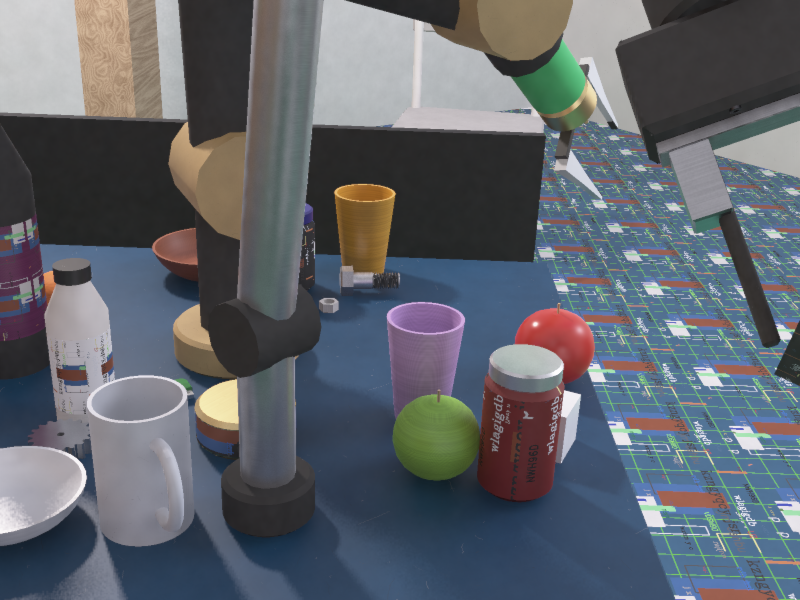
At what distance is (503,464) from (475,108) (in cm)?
456.8

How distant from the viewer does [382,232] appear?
1.128 meters

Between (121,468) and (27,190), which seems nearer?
(121,468)

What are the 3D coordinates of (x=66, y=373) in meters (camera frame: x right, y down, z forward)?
(-0.280, 0.062, 0.786)

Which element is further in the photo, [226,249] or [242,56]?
[226,249]

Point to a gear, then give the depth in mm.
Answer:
(63, 437), 769 mm

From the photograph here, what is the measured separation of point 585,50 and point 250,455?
470.0 cm

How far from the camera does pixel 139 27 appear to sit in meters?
2.519

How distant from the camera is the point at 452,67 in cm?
493.0

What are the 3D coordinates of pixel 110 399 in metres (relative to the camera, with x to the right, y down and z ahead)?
(-0.210, 0.072, 0.679)

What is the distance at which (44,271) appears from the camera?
113.4 centimetres

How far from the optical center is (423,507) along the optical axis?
722 millimetres

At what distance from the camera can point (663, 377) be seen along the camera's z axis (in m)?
2.332

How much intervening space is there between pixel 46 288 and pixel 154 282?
188 millimetres

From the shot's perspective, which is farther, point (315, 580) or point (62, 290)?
point (62, 290)

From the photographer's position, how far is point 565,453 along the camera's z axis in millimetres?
795

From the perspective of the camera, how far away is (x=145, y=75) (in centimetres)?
259.6

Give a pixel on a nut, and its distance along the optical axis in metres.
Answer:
(328,305), 1.048 metres

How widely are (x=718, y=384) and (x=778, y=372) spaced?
1.947 m
